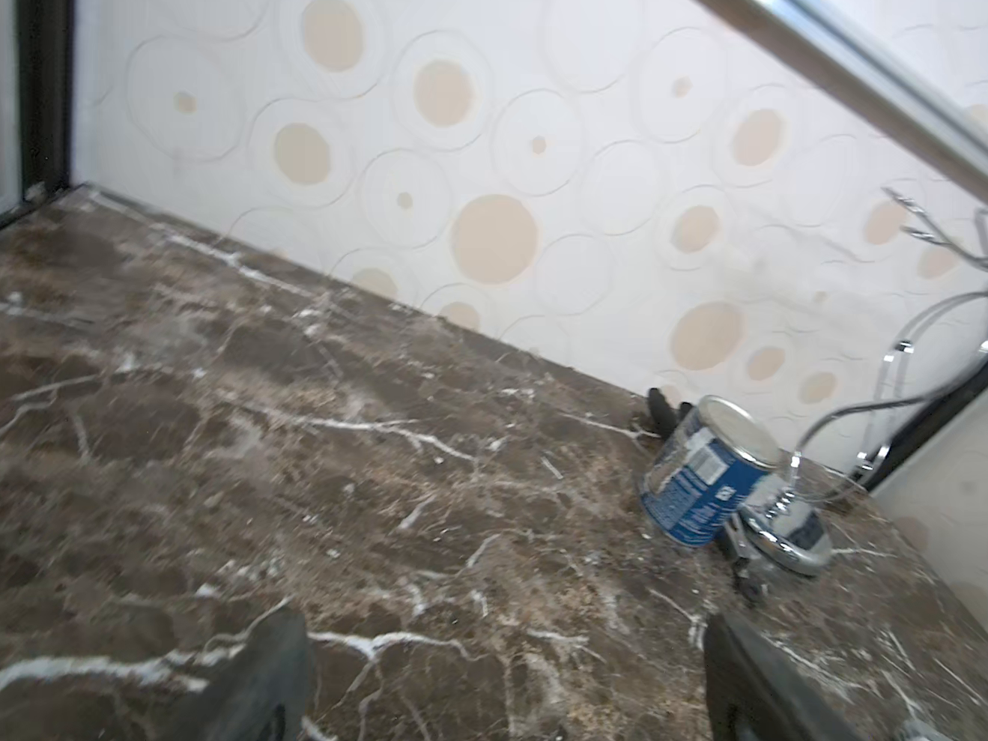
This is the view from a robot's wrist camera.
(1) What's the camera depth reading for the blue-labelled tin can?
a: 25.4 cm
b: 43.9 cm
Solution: b
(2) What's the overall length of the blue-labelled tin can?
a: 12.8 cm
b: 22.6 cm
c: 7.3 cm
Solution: a
